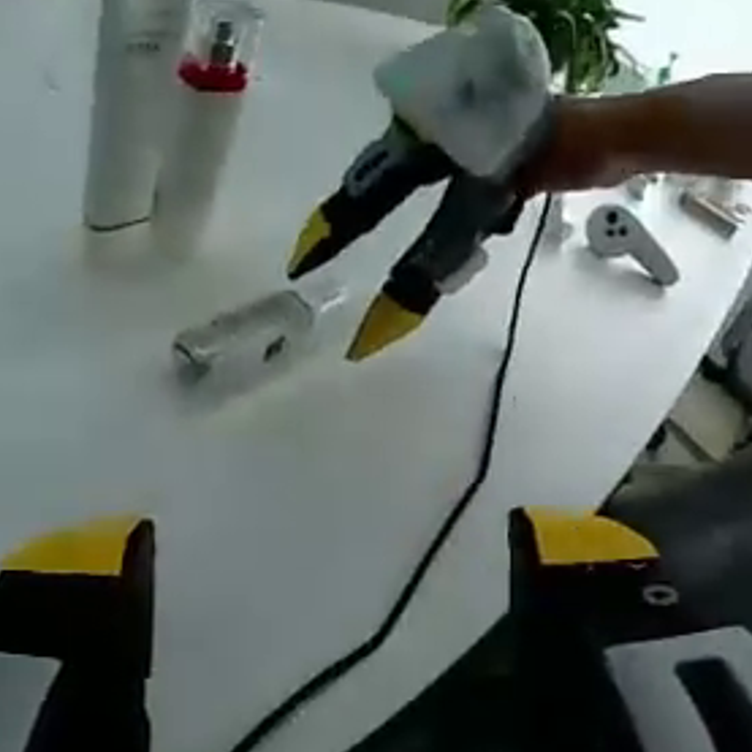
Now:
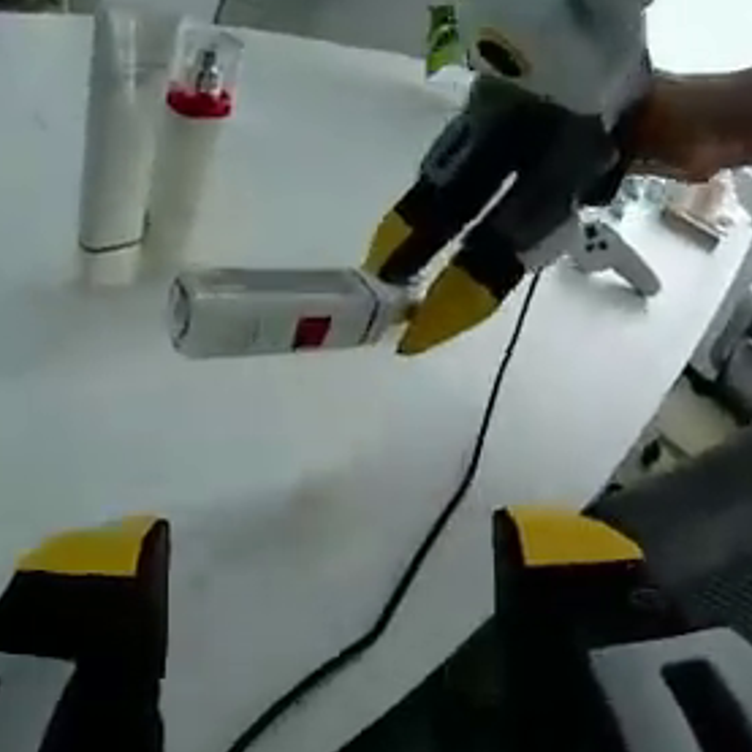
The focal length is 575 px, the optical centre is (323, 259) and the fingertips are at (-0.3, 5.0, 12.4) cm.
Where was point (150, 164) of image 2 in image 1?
[160, 139]
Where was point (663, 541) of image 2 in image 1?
[678, 542]
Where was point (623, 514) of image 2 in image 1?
[638, 515]
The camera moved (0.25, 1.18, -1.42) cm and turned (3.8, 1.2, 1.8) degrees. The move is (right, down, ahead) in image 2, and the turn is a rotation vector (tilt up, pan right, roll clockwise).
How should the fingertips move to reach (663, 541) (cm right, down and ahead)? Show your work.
Match in image 1: (678, 542)
Lens distortion: too large to triangulate
Depth ≈ 23.1 cm
Right of the camera ≈ 17.5 cm
Down from the camera ≈ 14.5 cm
From the fingertips = (right, down, depth) − fingertips = (17.5, 14.5, 23.1) − (-0.3, 5.0, 12.4) = (17.8, 9.5, 10.7) cm
Would closing now pinch that exact spot? no
